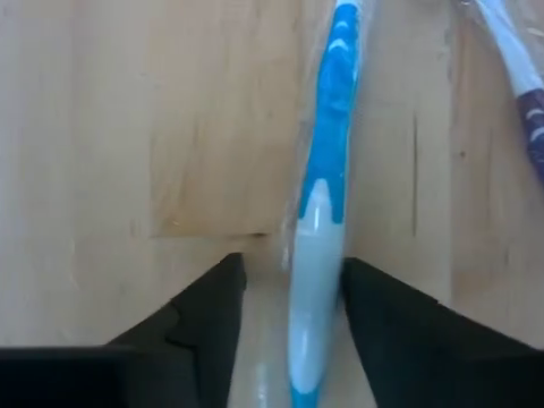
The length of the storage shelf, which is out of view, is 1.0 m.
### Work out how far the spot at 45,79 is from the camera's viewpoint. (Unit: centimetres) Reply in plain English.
Estimated at 8.6 cm.

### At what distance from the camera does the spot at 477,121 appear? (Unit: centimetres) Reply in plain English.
Close to 9.2 cm.

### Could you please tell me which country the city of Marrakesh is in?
Morocco

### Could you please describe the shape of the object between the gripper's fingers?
It is long and slender, with a gentle curve.

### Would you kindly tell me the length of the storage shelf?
1.0 m

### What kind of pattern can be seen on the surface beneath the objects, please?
Wood grain

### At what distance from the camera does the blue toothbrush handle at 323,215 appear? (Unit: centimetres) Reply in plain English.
8.7 cm from the camera.

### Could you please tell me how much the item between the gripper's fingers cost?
I can't tell from the photo.

